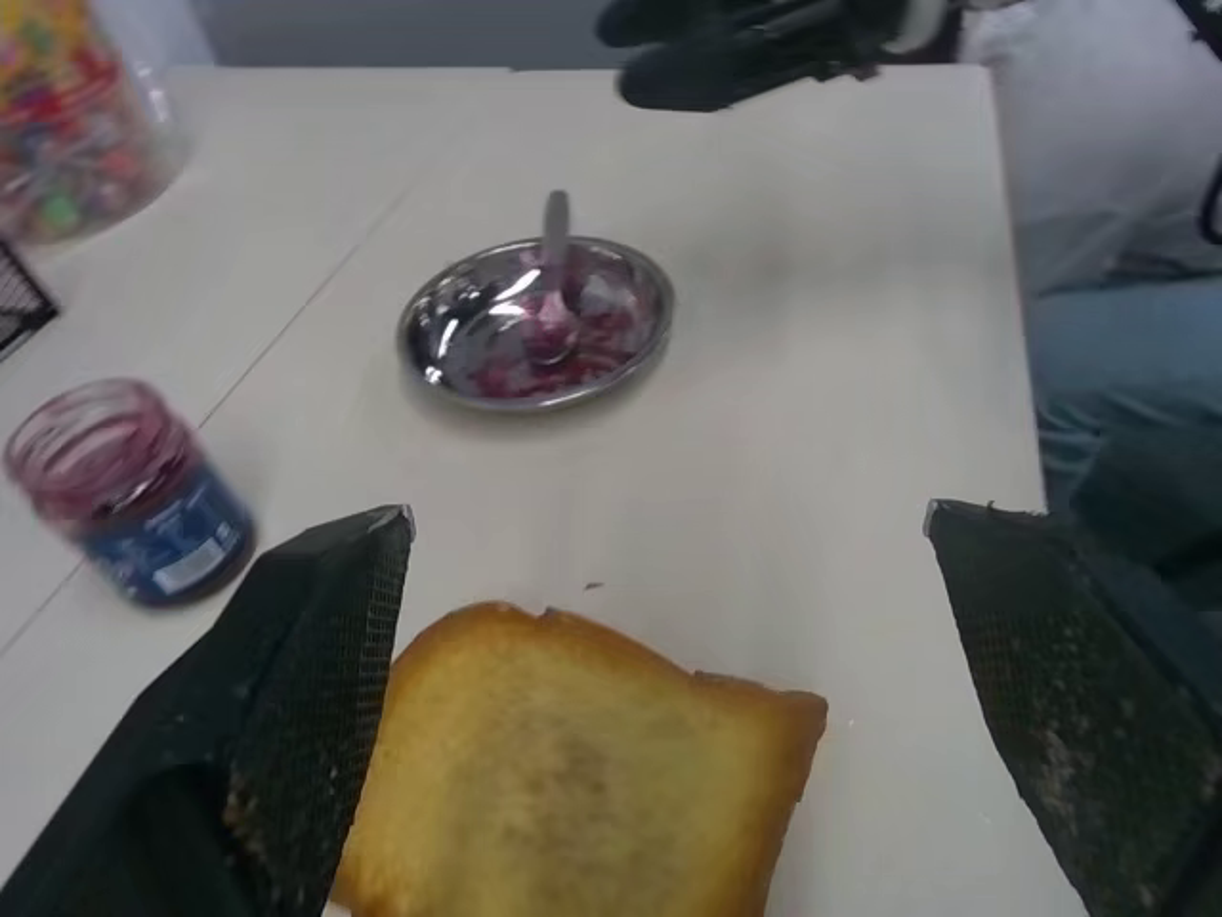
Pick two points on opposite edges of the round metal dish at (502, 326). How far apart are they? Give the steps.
True size ≈ 13.4 cm
Edges: (399, 330), (668, 320)
Apparent size = sqrt((668 - 399)^2 + (330 - 320)^2) = 269 px
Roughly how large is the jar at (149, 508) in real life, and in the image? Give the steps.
True size ≈ 9.2 cm
Edges: (48, 402), (221, 585)
Apparent size = sqrt((221 - 48)^2 + (585 - 402)^2) = 252 px
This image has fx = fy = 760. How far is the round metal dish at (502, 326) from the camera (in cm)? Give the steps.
Depth = focal length * true size / apparent size = 760 * 13.4 / 269 = 37.9 cm
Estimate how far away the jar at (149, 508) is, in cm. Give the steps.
Depth = focal length * true size / apparent size = 760 * 9.2 / 252 = 27.7 cm
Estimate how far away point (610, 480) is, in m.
0.33
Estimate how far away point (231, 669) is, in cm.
6.2
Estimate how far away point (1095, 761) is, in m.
0.07
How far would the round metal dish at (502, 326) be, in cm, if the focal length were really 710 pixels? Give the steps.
Depth = focal length * true size / apparent size = 710 * 13.4 / 269 = 35.4 cm
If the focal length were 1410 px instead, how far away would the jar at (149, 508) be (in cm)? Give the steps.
Depth = focal length * true size / apparent size = 1410 * 9.2 / 252 = 51.5 cm
